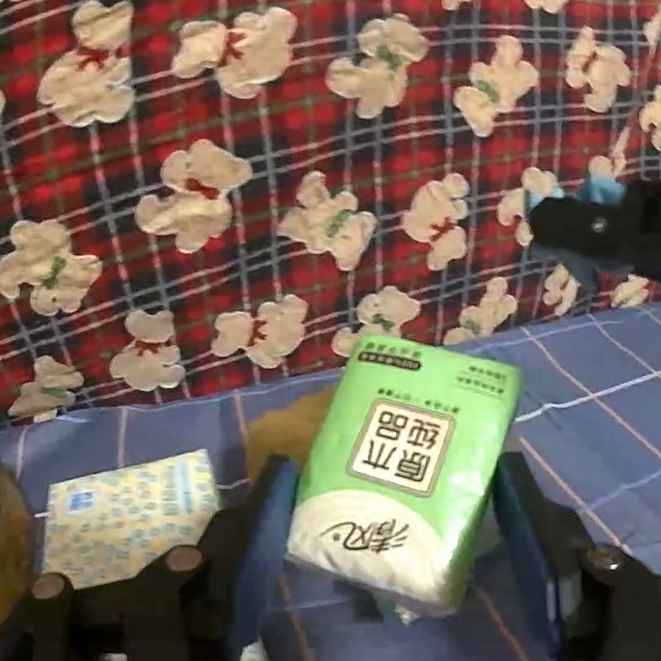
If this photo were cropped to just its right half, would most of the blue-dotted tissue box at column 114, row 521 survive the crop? No.
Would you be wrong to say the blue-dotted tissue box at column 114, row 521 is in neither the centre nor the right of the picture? No.
